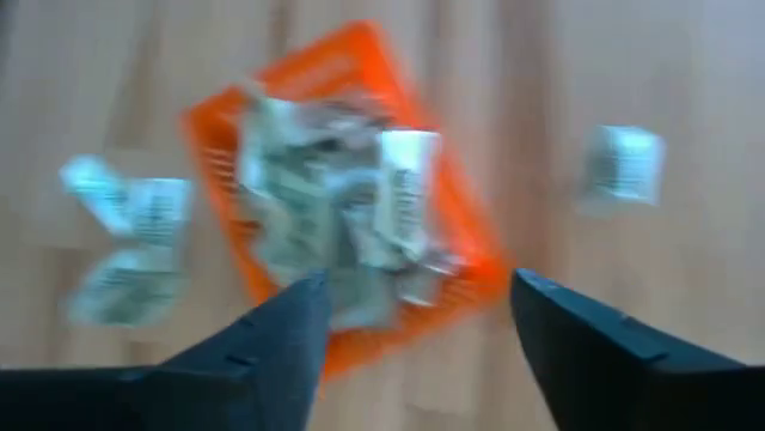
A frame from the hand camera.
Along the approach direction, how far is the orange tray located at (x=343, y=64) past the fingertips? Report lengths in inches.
7.1 inches
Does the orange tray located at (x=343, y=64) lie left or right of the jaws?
left
